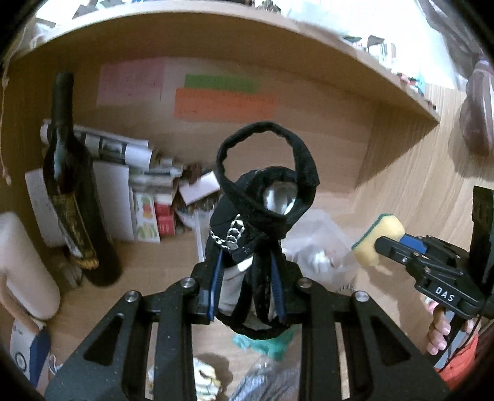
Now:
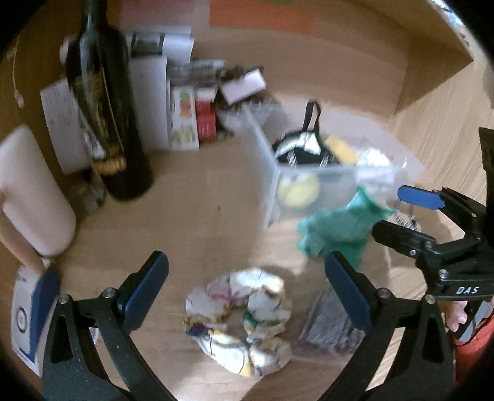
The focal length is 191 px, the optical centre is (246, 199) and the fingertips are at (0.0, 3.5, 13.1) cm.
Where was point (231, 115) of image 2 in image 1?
[187, 216]
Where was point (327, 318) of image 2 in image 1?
[247, 395]
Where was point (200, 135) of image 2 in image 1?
[161, 232]
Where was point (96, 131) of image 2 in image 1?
[73, 238]
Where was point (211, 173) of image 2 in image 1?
[169, 270]
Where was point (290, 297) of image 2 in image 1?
[220, 379]
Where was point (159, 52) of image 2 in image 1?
[122, 160]
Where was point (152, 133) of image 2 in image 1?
[119, 226]
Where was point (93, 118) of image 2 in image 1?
[70, 229]
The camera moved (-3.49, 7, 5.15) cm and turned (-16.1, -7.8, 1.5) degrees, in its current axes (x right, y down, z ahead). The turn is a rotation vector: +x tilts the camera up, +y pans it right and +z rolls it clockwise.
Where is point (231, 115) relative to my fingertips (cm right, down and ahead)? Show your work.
Same point in image 1: (187, 216)
Lens distortion: too large to triangulate
Estimated depth ≈ 27.7 cm
Right of the camera ≈ -2.4 cm
Down from the camera ≈ -13.1 cm
From the fingertips = (right, down, depth) − fingertips = (-2.4, -13.1, 27.7) − (0.0, 3.5, 13.1) = (-2.4, -16.6, 14.6) cm
Would closing now pinch that exact spot? no
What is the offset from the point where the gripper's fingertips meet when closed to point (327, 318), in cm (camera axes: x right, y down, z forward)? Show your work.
Same point in image 1: (247, 395)
Lens distortion: too large to triangulate
Estimated depth ≈ 12.0 cm
Right of the camera ≈ 6.4 cm
Down from the camera ≈ 9.5 cm
From the fingertips = (right, down, depth) − fingertips = (6.4, 9.5, 12.0) − (0.0, 3.5, 13.1) = (6.4, 6.0, -1.1) cm
Would closing now pinch that exact spot? no
